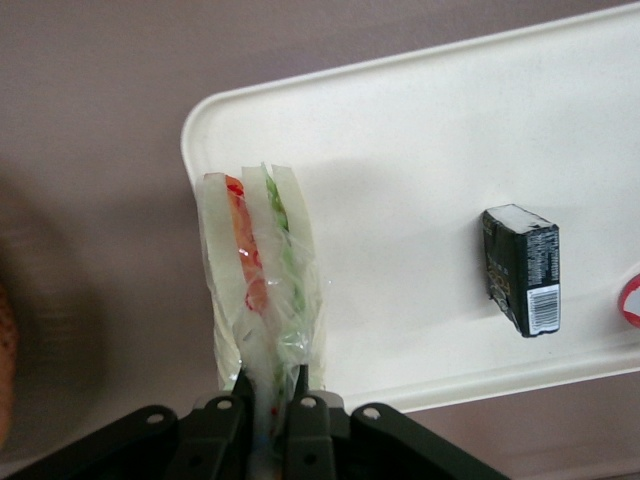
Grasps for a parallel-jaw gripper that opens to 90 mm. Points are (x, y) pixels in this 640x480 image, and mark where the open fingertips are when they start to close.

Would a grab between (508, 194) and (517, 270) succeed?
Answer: No

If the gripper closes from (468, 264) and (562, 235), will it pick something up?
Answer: Yes

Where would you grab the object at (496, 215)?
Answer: [[466, 272], [565, 260]]

